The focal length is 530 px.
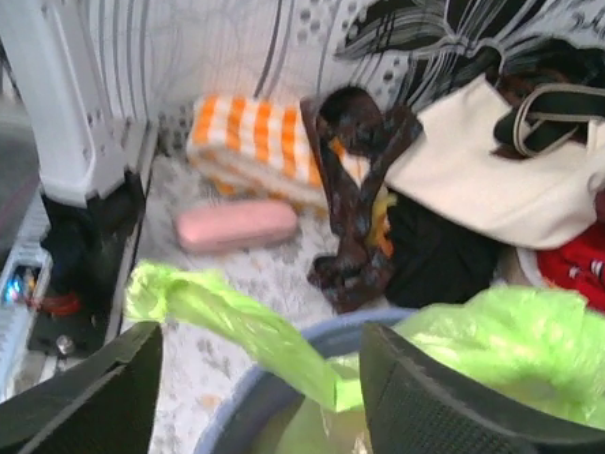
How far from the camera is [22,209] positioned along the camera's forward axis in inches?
24.42

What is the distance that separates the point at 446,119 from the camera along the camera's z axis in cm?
77.7

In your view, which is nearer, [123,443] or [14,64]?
[123,443]

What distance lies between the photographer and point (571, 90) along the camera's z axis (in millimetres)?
701

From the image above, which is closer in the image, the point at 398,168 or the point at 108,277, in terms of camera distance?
the point at 108,277

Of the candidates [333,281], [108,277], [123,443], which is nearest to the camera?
[123,443]

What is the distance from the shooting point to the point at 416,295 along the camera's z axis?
2.204 ft

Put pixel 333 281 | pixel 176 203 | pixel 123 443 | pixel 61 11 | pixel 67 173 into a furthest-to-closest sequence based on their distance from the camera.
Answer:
pixel 176 203 > pixel 333 281 > pixel 67 173 > pixel 61 11 > pixel 123 443

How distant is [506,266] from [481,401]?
642mm

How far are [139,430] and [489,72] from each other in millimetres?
824

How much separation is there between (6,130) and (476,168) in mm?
647

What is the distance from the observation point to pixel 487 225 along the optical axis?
2.159 ft

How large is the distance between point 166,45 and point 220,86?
0.097 m

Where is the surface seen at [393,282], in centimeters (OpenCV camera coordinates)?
(11.4, 7.2, 68.0)

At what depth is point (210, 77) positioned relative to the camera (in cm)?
79.4

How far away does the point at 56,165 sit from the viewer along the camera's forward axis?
16.53 inches

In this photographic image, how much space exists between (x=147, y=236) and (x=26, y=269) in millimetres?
154

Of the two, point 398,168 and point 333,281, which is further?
point 398,168

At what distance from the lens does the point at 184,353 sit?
1.808 ft

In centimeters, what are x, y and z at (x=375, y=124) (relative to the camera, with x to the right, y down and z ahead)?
(10.1, -14.3, 76.8)

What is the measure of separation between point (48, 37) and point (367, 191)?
1.490ft

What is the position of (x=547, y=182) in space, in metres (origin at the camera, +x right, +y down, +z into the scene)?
(0.288, -0.052, 0.654)

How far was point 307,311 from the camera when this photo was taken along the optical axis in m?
0.644
